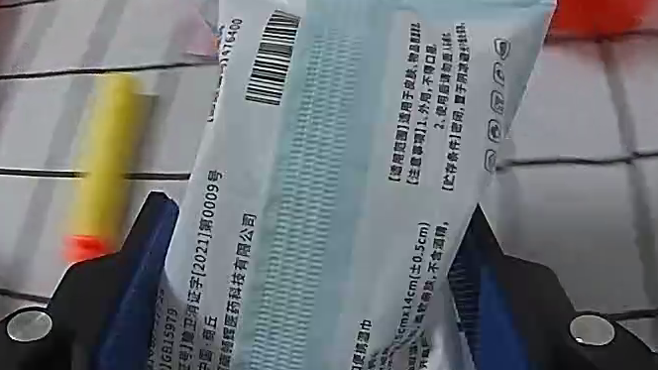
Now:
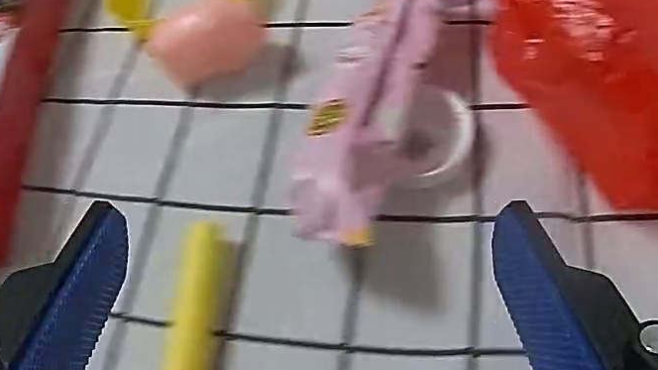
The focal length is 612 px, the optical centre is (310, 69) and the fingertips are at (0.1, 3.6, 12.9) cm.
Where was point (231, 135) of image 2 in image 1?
[153, 7]
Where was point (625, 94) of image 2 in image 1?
out of view
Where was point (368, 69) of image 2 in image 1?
out of view
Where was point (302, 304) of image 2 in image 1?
[208, 137]
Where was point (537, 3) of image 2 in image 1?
out of view
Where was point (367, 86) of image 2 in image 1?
out of view
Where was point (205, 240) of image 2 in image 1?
[119, 93]
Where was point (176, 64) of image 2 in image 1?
out of view
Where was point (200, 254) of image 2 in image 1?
[113, 100]
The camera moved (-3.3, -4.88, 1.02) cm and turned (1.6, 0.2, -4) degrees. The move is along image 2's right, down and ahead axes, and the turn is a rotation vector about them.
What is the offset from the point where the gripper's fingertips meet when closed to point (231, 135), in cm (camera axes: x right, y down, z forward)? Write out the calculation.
Same point in image 1: (153, 7)
Lens distortion: small
Without the rotation = (153, 7) rotated by (-1.6, -0.2, 4) degrees = (155, 13)
Disparity in y = 13 - 135 = -122 px
Pixels from centre = 13 - 69 = -56 px
Depth = (focal length * move down - pixels from centre * move ahead) / disparity = (612 * (-4.88) - (-56) * 1.02) / (-122) = (-2986.56 - (-57.12)) / (-122) = -2929.44 / (-122) = 24.0 cm
Right of the camera = (x - centre x) * depth / focal length = (231 - 310) * 24.0 / 612 = -3.1 cm
Down from the camera = (y - centre y) * depth / focal length = (135 - 69) * 24.0 / 612 = 2.6 cm
Offset = (right, down, depth) - fingertips = (-3.1, 2.6, 24.0) - (0.1, 3.6, 12.9) = (-3.2, -1.0, 11.1) cm
Between the fingers? no
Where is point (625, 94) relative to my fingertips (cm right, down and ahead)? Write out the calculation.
Same point in image 1: out of view, so can't triangulate
Estimated depth: about 15.0 cm
Right of the camera: about 8.5 cm
Down from the camera: about 0.7 cm
Offset = (right, down, depth) - fingertips = (8.5, 0.7, 15.0) - (0.1, 3.6, 12.9) = (8.4, -2.9, 2.1) cm
Between the fingers? no
